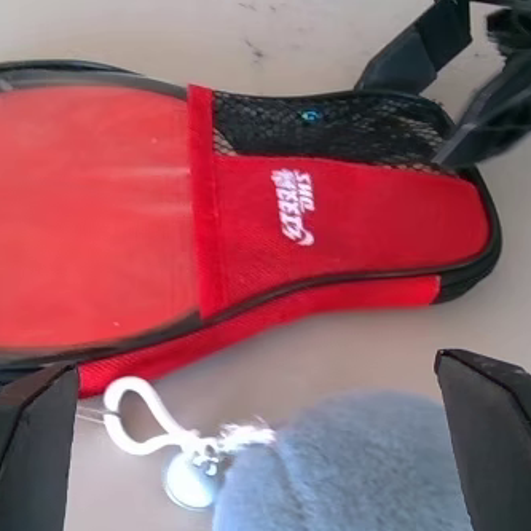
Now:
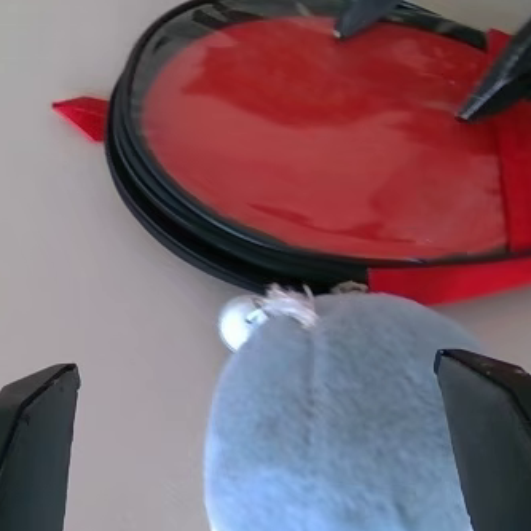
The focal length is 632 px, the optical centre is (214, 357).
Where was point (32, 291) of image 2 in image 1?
hidden
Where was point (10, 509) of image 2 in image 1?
on the gripper
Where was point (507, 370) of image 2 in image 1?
on the gripper
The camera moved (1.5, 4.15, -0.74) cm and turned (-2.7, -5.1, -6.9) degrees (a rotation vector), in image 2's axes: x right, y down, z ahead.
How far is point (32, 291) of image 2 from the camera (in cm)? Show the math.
Same point in image 1: hidden, so can't triangulate
Estimated depth ≈ 22.4 cm
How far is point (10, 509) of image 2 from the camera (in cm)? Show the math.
Same point in image 1: it moves with the camera, so can't triangulate
Estimated depth ≈ 8.6 cm
